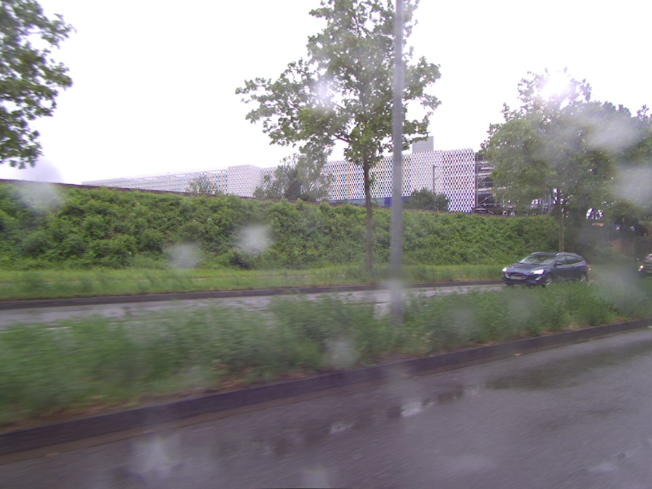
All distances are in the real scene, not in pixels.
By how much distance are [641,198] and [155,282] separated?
35.1 meters

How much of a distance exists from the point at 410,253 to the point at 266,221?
1272cm

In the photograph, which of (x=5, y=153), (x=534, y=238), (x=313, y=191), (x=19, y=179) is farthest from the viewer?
(x=313, y=191)

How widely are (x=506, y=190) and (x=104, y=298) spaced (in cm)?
2634

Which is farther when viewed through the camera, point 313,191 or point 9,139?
point 313,191

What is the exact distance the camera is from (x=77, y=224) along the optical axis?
2396cm

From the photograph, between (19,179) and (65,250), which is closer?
(65,250)

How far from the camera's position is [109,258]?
2141 centimetres

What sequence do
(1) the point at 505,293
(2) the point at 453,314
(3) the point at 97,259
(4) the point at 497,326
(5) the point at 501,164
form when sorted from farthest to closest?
(5) the point at 501,164 → (3) the point at 97,259 → (1) the point at 505,293 → (4) the point at 497,326 → (2) the point at 453,314

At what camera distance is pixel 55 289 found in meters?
10.0

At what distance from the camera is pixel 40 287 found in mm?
9929

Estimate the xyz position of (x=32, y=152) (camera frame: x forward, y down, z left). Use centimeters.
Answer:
(1289, -295, 976)

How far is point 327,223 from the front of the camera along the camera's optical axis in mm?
34429

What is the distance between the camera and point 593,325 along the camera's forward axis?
24.9ft

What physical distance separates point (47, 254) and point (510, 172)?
26905 mm

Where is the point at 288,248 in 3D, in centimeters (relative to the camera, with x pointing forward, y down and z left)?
(2960, 31, 282)

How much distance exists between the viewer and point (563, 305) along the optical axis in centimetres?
782

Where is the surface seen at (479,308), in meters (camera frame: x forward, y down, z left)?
(6.25, 0.94, -2.34)

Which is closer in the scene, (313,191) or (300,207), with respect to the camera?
(300,207)

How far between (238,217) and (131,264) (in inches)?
393

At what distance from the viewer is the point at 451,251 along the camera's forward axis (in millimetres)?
37978

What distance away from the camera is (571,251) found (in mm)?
48485

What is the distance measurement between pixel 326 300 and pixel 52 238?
22.5 meters
